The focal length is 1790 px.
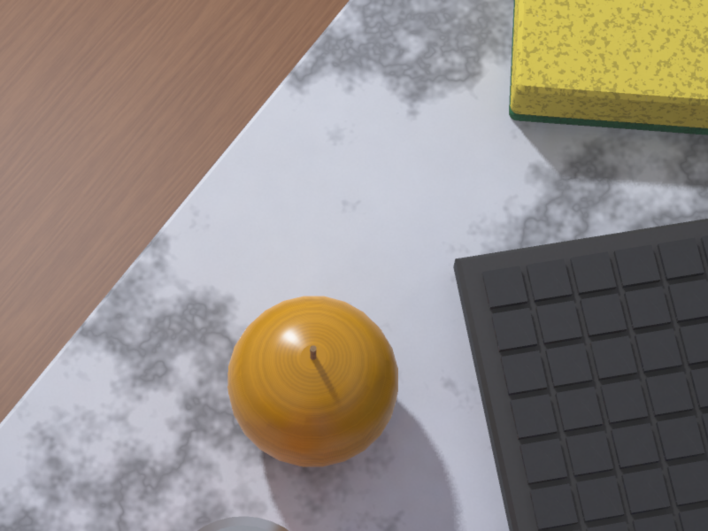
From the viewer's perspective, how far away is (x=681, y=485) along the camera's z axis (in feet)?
2.363

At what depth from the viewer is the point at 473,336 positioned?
0.746m

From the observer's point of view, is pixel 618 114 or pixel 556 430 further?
pixel 618 114

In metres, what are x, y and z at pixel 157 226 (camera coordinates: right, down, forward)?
(-0.175, -0.035, 1.590)

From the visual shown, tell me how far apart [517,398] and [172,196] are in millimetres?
903

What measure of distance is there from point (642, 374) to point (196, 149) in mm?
928

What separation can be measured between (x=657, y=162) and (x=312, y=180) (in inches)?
5.98

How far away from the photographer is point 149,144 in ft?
5.309

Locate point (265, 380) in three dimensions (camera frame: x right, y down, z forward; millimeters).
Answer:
(-34, 44, 689)

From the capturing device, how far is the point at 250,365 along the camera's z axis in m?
0.695

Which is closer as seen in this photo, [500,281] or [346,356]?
[346,356]

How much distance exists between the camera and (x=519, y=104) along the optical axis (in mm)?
780

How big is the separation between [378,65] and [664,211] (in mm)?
143

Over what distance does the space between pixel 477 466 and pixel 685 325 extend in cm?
10.5

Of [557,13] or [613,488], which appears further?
[557,13]

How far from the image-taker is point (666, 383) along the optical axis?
73.5 centimetres

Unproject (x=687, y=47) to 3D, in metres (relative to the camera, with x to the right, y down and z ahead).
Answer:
(0.144, -0.094, 0.775)

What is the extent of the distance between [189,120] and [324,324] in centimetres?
95.5

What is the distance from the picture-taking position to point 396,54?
0.806 m

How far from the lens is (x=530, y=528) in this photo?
28.17 inches

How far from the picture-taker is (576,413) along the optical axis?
73.0cm
